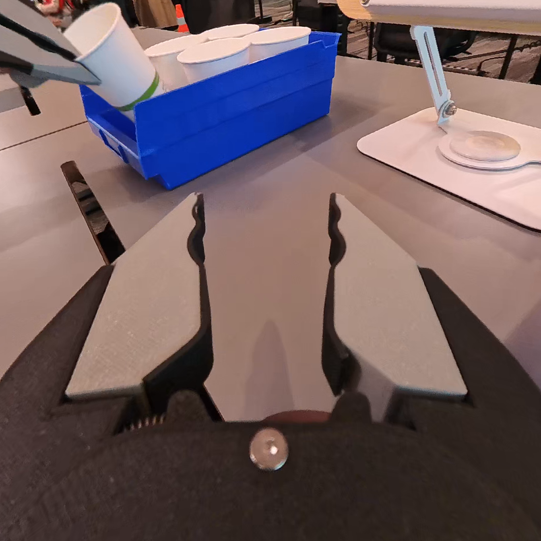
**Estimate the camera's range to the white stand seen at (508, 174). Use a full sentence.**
The image puts the white stand seen at (508, 174) at a depth of 29.7 centimetres.

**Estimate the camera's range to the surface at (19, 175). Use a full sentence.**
The image puts the surface at (19, 175) at a depth of 43.7 centimetres.

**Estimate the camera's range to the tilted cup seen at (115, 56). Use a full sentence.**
The image puts the tilted cup seen at (115, 56) at a depth of 30.4 centimetres.

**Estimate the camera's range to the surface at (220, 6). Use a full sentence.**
The image puts the surface at (220, 6) at a depth of 173.1 centimetres.

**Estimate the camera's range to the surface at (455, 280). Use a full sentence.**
The image puts the surface at (455, 280) at a depth of 23.1 centimetres.

